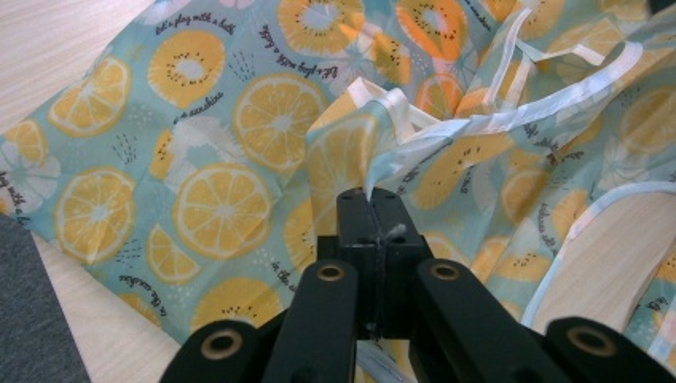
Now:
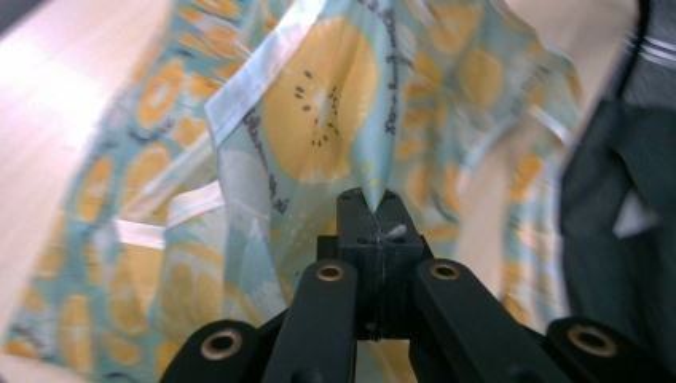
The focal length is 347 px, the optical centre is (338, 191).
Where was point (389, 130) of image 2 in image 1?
moved
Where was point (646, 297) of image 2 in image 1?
out of view
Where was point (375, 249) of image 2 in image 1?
on the gripper
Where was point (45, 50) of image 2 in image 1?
out of view
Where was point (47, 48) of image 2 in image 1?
out of view
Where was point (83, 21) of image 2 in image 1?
out of view
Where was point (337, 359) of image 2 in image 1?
on the gripper
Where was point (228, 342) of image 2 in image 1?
on the gripper
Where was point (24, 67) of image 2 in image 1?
out of view
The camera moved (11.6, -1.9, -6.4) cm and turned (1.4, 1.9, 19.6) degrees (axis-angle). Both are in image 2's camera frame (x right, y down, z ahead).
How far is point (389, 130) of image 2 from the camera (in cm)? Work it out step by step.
In image 1: it moved, so can't triangulate
Depth by eye ≈ 10.9 cm
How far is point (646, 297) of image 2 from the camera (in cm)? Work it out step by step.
In image 1: out of view, so can't triangulate
Depth by eye ≈ 27.2 cm
